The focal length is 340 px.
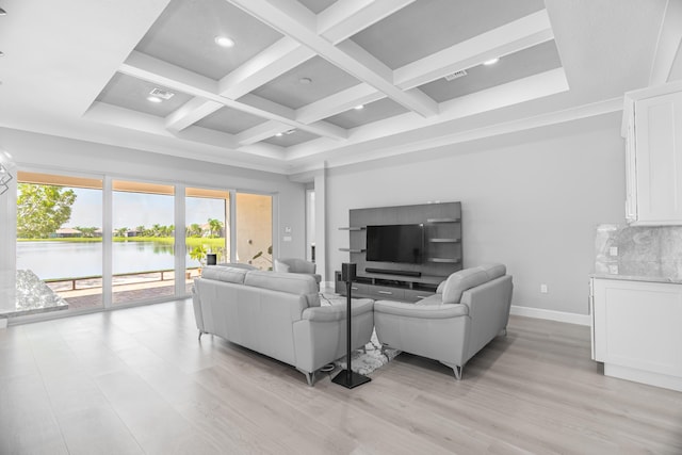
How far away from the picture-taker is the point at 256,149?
6781 mm

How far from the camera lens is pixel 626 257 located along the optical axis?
11.6ft

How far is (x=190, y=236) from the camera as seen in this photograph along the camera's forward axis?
21.6ft

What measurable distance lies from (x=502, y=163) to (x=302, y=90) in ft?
10.2

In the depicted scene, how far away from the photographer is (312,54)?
3.15m

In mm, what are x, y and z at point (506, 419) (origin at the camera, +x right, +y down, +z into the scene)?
(1112, 1287, 2303)

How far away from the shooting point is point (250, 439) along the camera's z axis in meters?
2.10

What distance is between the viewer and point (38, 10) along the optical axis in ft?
8.03

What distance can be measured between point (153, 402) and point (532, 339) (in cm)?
385

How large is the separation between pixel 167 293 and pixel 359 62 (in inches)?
211

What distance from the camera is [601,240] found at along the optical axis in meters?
3.87

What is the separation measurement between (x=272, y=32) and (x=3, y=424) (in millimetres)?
3570

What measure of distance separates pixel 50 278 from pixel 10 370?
2489 mm

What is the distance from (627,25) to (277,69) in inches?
116

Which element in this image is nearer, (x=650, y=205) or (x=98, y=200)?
(x=650, y=205)

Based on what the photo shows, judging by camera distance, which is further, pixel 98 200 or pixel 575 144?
pixel 98 200

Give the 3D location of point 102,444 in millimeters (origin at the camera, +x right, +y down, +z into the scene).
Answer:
(-1432, 1307, 2062)

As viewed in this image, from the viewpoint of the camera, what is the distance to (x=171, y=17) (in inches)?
115

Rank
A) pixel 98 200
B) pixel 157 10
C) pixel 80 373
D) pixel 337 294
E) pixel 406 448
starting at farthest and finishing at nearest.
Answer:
1. pixel 337 294
2. pixel 98 200
3. pixel 80 373
4. pixel 157 10
5. pixel 406 448

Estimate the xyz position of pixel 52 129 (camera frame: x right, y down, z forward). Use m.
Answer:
(-4.16, -1.42, 4.96)

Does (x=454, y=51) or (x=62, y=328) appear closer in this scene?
(x=454, y=51)

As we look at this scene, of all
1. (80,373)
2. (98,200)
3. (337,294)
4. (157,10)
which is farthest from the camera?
(337,294)

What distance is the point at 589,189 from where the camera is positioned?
4465 mm
